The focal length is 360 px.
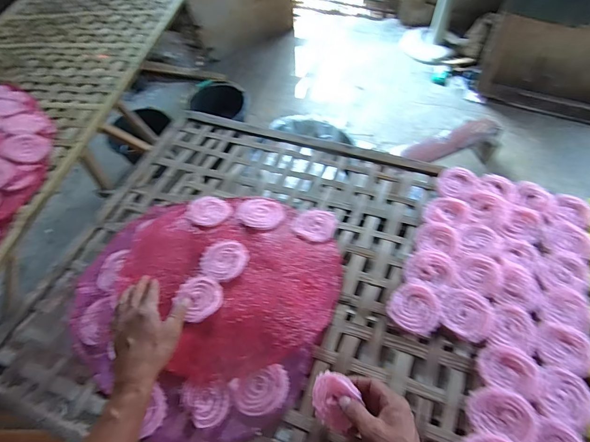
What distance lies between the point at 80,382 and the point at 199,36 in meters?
2.064

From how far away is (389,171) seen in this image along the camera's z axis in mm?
692

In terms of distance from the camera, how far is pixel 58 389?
0.542 m

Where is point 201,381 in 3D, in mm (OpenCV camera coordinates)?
(-132, 229, 506)

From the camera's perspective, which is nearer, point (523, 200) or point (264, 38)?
point (523, 200)

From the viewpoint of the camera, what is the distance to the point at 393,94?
2.035 meters

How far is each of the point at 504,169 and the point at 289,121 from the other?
1.047 m

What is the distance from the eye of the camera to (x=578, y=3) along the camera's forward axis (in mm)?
1433

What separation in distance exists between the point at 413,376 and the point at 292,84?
76.52 inches

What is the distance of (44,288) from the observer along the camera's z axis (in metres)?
0.636

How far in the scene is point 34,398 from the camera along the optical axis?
54.6cm

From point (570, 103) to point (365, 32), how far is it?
1262mm

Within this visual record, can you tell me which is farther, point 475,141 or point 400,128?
point 400,128

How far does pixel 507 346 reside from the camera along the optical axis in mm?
477

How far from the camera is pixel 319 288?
55.8cm

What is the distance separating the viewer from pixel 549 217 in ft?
1.947

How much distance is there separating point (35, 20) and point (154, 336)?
113.9cm

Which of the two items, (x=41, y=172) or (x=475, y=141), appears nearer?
(x=41, y=172)

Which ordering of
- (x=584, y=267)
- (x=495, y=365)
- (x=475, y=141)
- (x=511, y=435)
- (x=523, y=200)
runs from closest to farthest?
(x=511, y=435) → (x=495, y=365) → (x=584, y=267) → (x=523, y=200) → (x=475, y=141)

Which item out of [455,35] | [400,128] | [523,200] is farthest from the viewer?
[455,35]

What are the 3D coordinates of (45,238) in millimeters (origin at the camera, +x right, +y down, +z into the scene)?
(-1190, 85, 1762)

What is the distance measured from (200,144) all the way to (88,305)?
0.387 m

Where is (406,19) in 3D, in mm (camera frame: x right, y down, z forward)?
(702, -1256, 2245)
